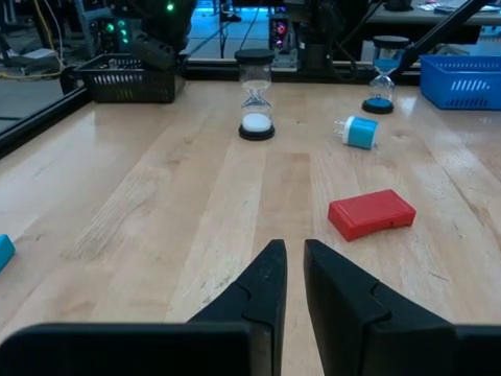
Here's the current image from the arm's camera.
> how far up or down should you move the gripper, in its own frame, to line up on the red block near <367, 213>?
Down: 52mm.
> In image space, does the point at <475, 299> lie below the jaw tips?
Yes.
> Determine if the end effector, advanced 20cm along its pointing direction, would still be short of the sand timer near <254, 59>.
Yes.
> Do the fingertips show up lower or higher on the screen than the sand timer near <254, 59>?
Lower.
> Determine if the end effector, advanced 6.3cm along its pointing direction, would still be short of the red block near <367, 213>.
Yes.
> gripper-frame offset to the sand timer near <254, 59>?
Left: 18mm / up: 66mm / forward: 302mm.
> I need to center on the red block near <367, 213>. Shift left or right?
Right.
